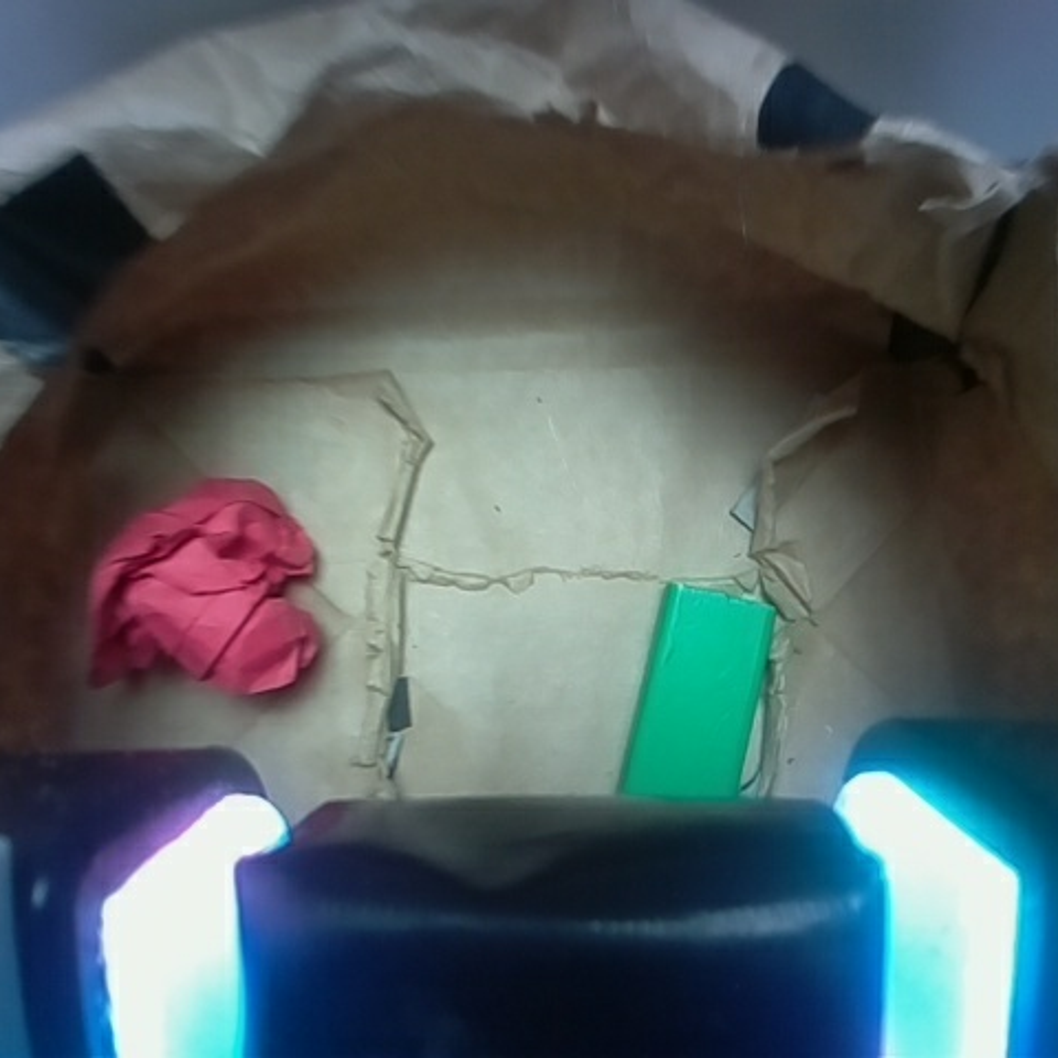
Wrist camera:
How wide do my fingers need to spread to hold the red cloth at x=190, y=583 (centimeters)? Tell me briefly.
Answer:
The red cloth at x=190, y=583 measures 5.1 cm across.
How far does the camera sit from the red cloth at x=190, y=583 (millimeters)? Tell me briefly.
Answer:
The estimated depth of the red cloth at x=190, y=583 from the camera is 190 mm.
